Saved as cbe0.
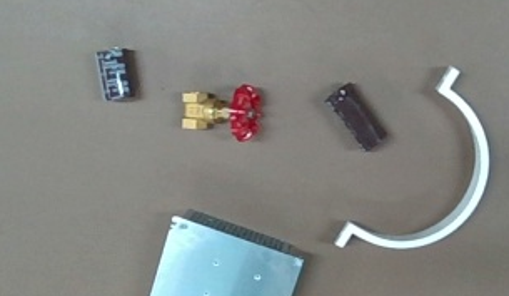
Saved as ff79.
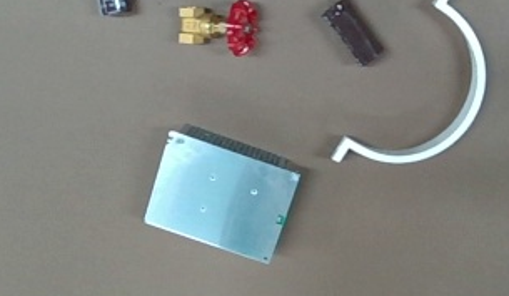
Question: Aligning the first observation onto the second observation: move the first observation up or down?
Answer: Up.

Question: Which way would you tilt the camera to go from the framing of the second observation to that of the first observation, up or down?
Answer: Up.

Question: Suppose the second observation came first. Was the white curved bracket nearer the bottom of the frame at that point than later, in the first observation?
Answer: No.

